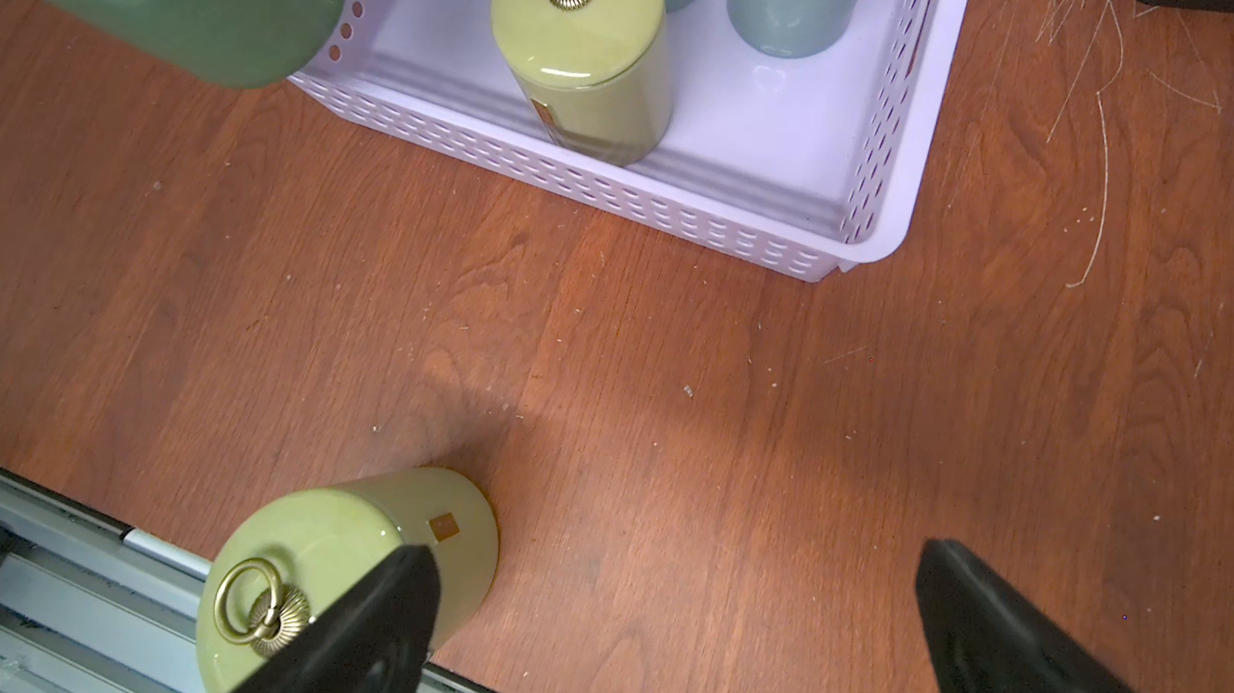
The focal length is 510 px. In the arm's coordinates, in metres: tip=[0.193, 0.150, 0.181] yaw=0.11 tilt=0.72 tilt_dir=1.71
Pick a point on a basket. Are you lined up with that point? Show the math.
Basket: at (787, 164)
Going straight down, the gripper lands at: (692, 481)
Offset right in the picture ≈ 0.053 m
Offset up in the picture ≈ 0.164 m
Picture right, in the arm's axes = (cos(yaw), sin(yaw)) = (cos(0.11), sin(0.11)) = (0.994, 0.110)
Picture up, in the arm's axes = (-sin(yaw), cos(yaw)) = (-0.110, 0.994)
Move = offset right × picture right + offset up × picture up = 0.053 × (0.994, 0.110) + 0.164 × (-0.110, 0.994) = (0.035, 0.169) m
New position = tip + move = (0.193, 0.150) + (0.035, 0.169) = (0.228, 0.319) m
Length of the move = √(0.035² + 0.169²) = 0.173 m
Lined up (within 0.02 m)? 0.173 ≥ 0.02, so no
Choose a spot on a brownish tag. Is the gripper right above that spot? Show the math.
Brownish tag: at (444, 528)
Going straight down, the gripper lands at: (692, 481)
Offset right in the picture ≈ -0.103 m
Offset up in the picture ≈ -0.014 m
Picture right, in the arm's axes = (cos(yaw), sin(yaw)) = (cos(0.11), sin(0.11)) = (0.994, 0.110)
Picture up, in the arm's axes = (-sin(yaw), cos(yaw)) = (-0.110, 0.994)
Move = offset right × picture right + offset up × picture up = -0.103 × (0.994, 0.110) + (-0.014) × (-0.110, 0.994) = (-0.101, -0.025) m
New position = tip + move = (0.193, 0.150) + (-0.101, -0.025) = (0.092, 0.125) m
Length of the move = √((-0.101)² + (-0.025)²) = 0.104 m
Lined up (within 0.02 m)? 0.104 ≥ 0.02, so no
